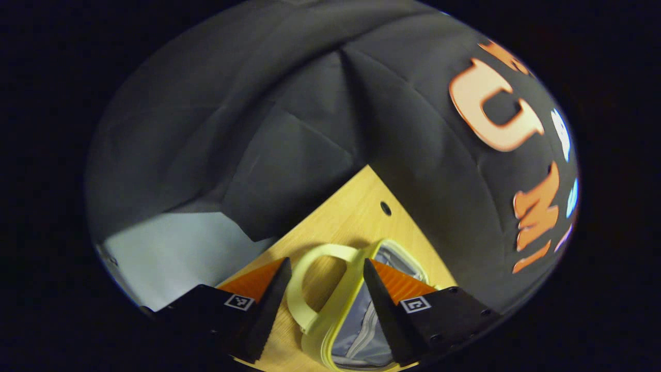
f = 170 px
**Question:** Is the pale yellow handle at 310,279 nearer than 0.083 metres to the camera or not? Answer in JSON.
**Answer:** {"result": false}

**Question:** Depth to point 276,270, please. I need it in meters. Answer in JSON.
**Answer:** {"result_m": 0.113}

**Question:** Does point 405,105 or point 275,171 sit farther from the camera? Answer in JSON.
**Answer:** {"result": "point 275,171"}

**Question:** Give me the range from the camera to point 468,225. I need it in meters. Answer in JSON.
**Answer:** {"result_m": 0.473}

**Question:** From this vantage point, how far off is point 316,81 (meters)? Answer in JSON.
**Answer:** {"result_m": 0.486}

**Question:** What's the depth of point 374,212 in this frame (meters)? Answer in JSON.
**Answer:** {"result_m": 0.456}

